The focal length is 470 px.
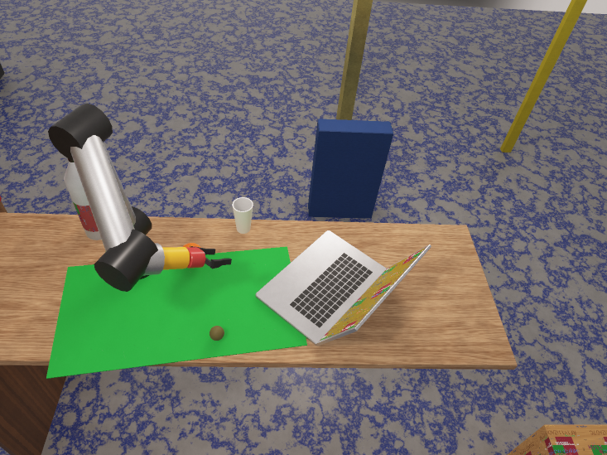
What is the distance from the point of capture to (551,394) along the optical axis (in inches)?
88.72

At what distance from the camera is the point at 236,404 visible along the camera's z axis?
2.107 metres

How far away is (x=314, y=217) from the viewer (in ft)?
9.555

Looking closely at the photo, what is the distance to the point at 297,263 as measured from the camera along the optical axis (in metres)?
1.453

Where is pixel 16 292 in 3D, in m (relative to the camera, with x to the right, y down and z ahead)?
(-0.818, 0.185, 1.330)

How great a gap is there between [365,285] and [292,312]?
9.49 inches

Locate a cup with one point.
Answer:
(243,216)

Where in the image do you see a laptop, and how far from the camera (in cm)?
(332, 288), 140.0 cm

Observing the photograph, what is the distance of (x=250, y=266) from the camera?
4.752 ft

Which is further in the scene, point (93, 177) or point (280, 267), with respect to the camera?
point (280, 267)

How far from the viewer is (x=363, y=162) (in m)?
2.596

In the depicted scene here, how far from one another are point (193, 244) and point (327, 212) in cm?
156.1

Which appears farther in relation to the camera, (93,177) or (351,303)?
(351,303)

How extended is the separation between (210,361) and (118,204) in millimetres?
483

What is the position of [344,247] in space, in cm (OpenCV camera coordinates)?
(13.1, 6.4, 151.2)

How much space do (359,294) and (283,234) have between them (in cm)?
33.1

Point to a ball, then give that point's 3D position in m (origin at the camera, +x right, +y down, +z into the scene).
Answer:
[216, 333], at (-0.231, 0.282, 1.247)

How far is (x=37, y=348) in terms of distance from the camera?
1.223 m

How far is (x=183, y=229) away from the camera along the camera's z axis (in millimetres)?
1533

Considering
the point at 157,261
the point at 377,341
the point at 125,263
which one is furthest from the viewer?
the point at 377,341
